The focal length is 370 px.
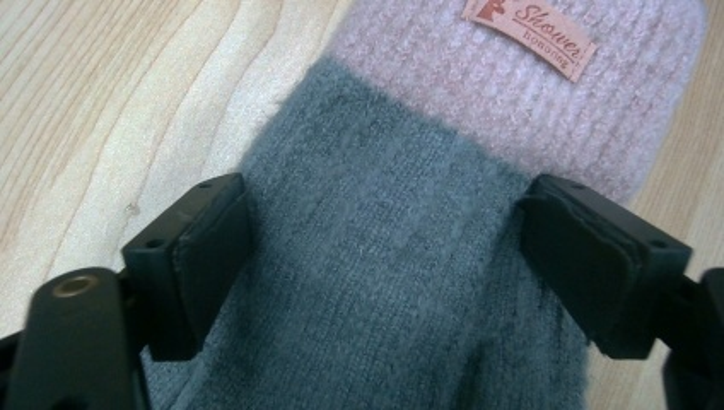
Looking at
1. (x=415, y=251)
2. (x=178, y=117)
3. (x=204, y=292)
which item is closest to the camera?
(x=204, y=292)

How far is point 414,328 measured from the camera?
90mm

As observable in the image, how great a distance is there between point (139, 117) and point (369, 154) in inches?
3.00

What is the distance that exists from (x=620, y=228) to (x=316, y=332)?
0.068 meters

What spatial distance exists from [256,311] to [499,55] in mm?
98

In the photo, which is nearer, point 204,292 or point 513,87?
point 204,292

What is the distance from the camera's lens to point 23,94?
0.116 metres

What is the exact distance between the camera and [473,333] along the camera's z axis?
9.2cm

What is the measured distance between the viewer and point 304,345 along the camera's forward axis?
0.296 ft

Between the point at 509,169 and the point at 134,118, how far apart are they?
11.3cm

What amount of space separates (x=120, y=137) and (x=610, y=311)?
0.135 m

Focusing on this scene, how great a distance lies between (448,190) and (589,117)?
51mm

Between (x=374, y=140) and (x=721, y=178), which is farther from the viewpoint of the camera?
(x=721, y=178)

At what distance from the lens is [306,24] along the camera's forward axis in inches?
4.84

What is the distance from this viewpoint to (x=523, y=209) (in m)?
0.094

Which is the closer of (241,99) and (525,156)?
(525,156)

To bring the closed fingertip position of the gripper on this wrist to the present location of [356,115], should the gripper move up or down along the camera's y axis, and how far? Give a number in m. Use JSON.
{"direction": "up", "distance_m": 0.025}

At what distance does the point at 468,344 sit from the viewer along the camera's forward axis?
9.2 cm

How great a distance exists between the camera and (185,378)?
0.090 metres

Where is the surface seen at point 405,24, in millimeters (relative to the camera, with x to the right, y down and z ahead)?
(12, -52, 106)

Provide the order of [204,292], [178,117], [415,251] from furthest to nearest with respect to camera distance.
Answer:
[178,117] > [415,251] > [204,292]

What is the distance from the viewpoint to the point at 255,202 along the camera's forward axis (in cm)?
9.8

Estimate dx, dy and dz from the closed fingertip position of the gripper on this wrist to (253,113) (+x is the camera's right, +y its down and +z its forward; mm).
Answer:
(-44, -31, 5)

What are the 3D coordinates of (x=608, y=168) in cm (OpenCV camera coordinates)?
(6.6, -1.0, 9.8)

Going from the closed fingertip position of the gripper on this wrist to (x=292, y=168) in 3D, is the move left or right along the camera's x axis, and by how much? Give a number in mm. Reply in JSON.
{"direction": "left", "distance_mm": 28}

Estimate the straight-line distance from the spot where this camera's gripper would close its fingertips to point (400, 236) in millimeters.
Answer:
20

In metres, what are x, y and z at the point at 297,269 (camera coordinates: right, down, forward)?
(-0.016, 0.016, 0.092)
